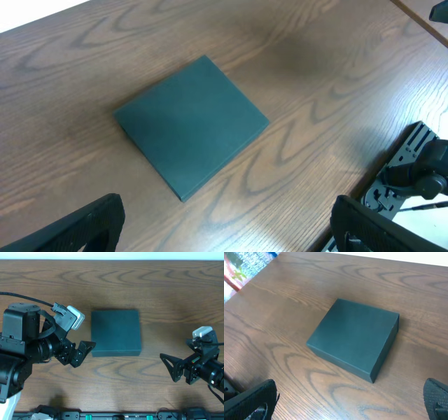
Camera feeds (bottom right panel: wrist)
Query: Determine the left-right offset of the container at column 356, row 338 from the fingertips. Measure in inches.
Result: 0.8 in right.
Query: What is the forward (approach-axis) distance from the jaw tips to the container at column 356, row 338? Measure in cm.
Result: About 28.2 cm along the axis.
